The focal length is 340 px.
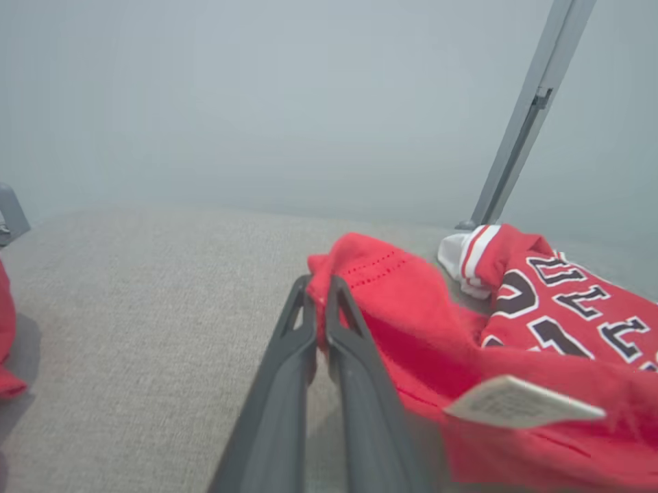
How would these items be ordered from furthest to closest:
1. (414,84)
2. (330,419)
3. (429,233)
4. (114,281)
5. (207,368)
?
1. (414,84)
2. (429,233)
3. (114,281)
4. (207,368)
5. (330,419)

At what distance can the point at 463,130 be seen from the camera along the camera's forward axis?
24.61 inches

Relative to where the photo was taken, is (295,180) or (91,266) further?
(295,180)

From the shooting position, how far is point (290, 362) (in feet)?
0.232

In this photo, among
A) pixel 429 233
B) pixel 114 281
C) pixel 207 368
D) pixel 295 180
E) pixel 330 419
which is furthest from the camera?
pixel 295 180

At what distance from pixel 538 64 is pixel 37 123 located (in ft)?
2.912

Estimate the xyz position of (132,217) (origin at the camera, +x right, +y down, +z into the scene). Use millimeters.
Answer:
(-217, -32, 371)

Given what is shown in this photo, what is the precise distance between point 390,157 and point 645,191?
1.821 feet

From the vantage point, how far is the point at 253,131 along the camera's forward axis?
24.41 inches

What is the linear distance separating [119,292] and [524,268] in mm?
298

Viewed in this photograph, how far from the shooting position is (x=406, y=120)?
61.4 cm

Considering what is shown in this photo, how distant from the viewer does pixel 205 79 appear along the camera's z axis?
0.572 metres

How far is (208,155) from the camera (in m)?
0.641

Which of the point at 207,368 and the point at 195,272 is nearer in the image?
the point at 207,368

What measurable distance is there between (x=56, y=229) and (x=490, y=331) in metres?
0.408

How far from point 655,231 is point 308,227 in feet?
2.801

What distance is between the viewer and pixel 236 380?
19.8 cm

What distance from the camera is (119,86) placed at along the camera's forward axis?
0.574 m

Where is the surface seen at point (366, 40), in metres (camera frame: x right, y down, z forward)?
(0.059, -0.328, 0.547)

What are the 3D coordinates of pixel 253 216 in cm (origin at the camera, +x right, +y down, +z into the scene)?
(-8.8, -3.4, 39.5)

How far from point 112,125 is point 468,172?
0.673 metres

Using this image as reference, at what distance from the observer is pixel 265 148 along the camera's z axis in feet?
2.090

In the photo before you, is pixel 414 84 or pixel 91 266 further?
pixel 414 84
